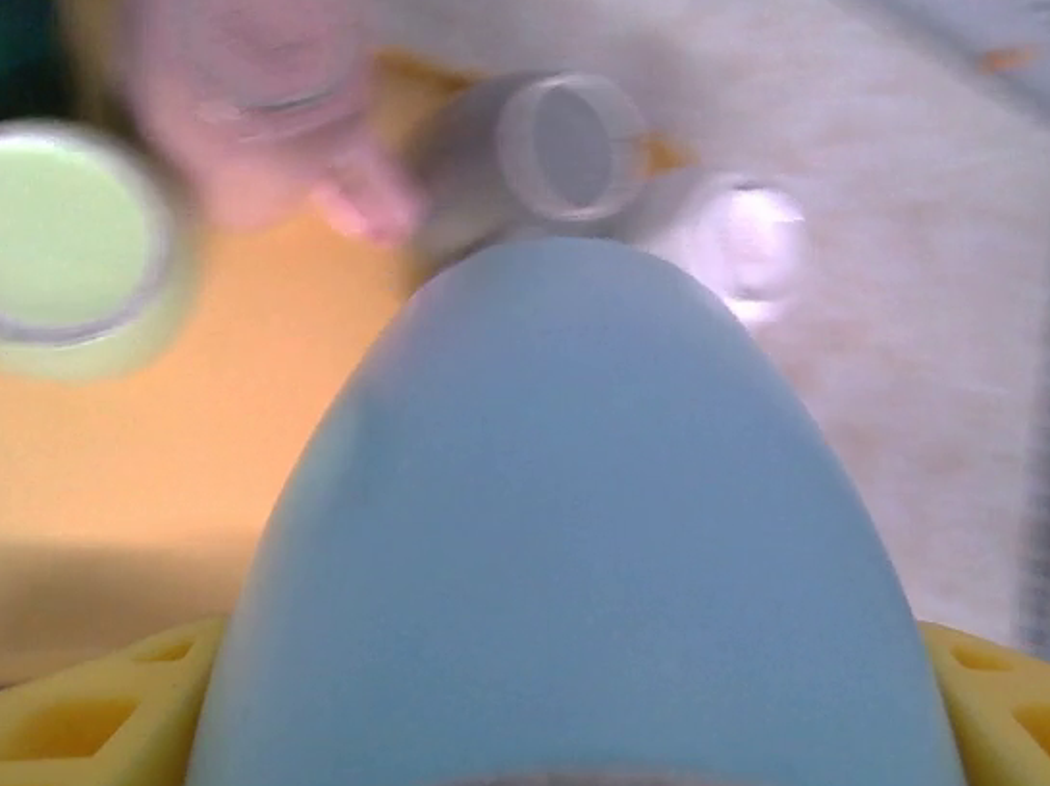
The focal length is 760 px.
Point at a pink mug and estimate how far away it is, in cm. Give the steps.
Pixel: (245, 76)
Endpoints: (148, 140), (364, 64)
Span in pixels = √((364 - 148)² + (140 - 64)²) = 229 px
Actual span ≈ 6.7 cm
Distance from the camera = focal length · actual span / span in pixels = 760 · 6.7 / 229 = 22.2 cm
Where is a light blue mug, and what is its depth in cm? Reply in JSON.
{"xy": [571, 548], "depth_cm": 6.4}
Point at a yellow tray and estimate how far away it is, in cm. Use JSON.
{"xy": [118, 497], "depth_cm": 29.3}
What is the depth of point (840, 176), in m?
0.490
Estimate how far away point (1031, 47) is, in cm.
58.0
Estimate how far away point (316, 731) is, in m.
0.058
